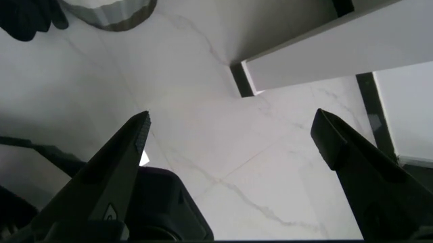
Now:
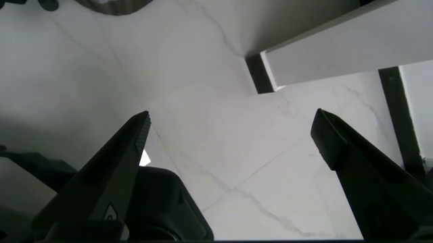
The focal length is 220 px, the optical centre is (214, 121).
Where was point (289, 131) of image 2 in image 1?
[271, 130]
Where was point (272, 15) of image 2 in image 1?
[254, 28]
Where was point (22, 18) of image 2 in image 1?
[39, 36]
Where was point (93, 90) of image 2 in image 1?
[97, 94]
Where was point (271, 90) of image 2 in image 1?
[252, 94]
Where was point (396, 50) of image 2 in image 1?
[339, 64]
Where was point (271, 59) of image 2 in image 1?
[252, 67]
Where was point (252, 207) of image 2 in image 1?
[236, 198]
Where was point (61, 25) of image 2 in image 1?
[71, 41]
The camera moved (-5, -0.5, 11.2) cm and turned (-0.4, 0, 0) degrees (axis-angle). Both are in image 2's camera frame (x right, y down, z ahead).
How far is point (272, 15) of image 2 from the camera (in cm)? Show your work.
Match in image 1: (254, 28)
Lens distortion: small
Without the rotation = (254, 28) rotated by (0.4, 0, 0) degrees = (254, 26)
Parallax in x = 254 - 272 = -18 px
Pixels from centre = 254 - 214 = 40 px
Depth = (focal length * move right - pixels from centre * move ahead) / parallax = (220 * (-5) - 40 * 11.2) / (-18) = (-1100 - 448) / (-18) = -1548 / (-18) = 86.0 cm
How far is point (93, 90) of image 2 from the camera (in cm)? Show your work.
Match in image 1: (97, 94)
Lens distortion: small
Without the rotation = (97, 94) rotated by (0.4, 0, 0) degrees = (97, 92)
Parallax in x = 97 - 93 = 4 px, too small to triangulate
Estimated depth ≈ 61.6 cm
